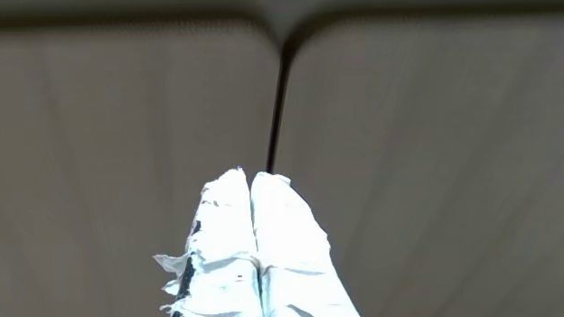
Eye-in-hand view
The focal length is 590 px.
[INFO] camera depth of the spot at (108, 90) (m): 0.208
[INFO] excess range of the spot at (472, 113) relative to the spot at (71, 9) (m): 0.067
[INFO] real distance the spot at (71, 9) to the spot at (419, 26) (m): 0.113
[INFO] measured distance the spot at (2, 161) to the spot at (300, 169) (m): 0.126
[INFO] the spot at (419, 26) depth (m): 0.208
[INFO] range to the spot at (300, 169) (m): 0.260
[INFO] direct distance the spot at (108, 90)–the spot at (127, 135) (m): 0.025
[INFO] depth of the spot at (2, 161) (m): 0.229
